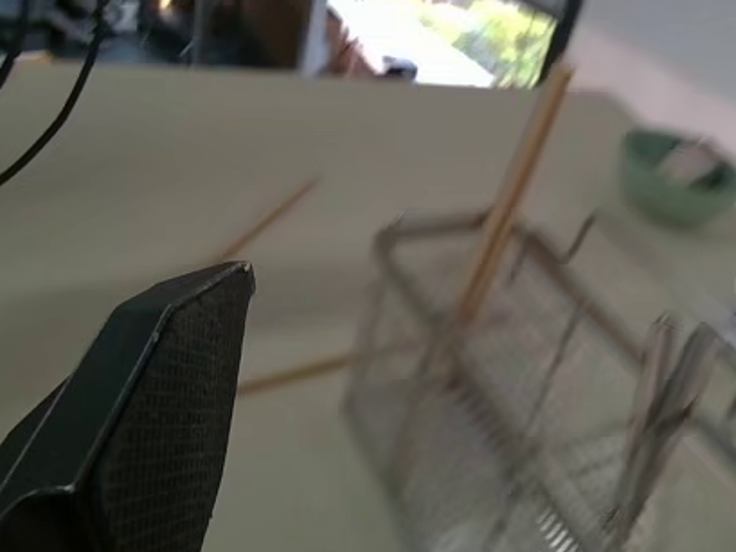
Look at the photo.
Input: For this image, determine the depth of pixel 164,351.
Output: 7.3 cm
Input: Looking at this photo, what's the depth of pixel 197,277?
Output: 9.0 cm
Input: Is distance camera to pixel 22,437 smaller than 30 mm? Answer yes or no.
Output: no
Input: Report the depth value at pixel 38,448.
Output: 6.2 cm
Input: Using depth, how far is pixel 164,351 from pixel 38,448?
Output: 1.5 cm
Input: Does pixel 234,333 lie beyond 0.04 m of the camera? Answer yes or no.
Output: yes
